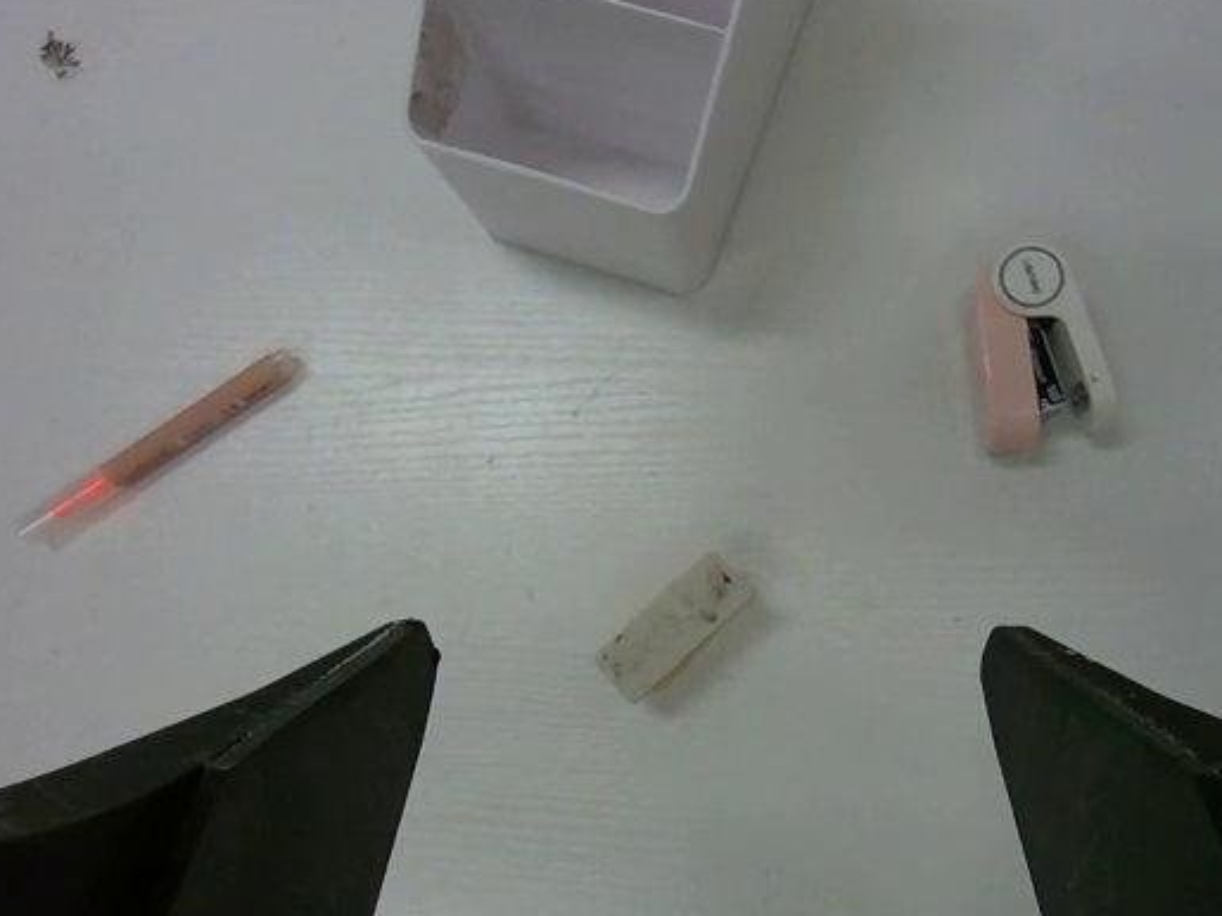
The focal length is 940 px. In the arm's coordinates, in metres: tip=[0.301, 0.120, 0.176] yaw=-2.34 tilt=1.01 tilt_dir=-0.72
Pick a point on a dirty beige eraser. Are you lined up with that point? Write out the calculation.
Dirty beige eraser: at (670, 630)
Where the gripper would land if lowered straight down: (751, 651)
Offset right in the picture: about -0.025 m
Offset up in the picture: about 0.007 m
Picture right, in the arm's axes = (cos(yaw), sin(yaw)) = (cos(-2.34), sin(-2.34)) = (-0.696, -0.718)
Picture up, in the arm's axes = (-sin(yaw), cos(yaw)) = (0.718, -0.696)
Move = offset right * picture right + offset up * picture up = -0.025 * (-0.696, -0.718) + 0.007 * (0.718, -0.696) = (0.022, 0.013) m
New position = tip + move = (0.301, 0.120) + (0.022, 0.013) = (0.323, 0.133) m
Length of the move = sqrt(0.022^2 + 0.013^2) = 0.026 m
Lined up (within 0.02 m)? 0.026 >= 0.02, so no
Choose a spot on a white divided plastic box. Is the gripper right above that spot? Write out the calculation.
White divided plastic box: at (596, 84)
Where the gripper would land if lowered straight down: (751, 651)
Offset right in the picture: about -0.046 m
Offset up in the picture: about 0.184 m
Picture right, in the arm's axes = (cos(yaw), sin(yaw)) = (cos(-2.34), sin(-2.34)) = (-0.696, -0.718)
Picture up, in the arm's axes = (-sin(yaw), cos(yaw)) = (0.718, -0.696)
Move = offset right * picture right + offset up * picture up = -0.046 * (-0.696, -0.718) + 0.184 * (0.718, -0.696) = (0.164, -0.095) m
New position = tip + move = (0.301, 0.120) + (0.164, -0.095) = (0.465, 0.025) m
Length of the move = sqrt(0.164^2 + (-0.095)^2) = 0.190 m
Lined up (within 0.02 m)? 0.190 >= 0.02, so no
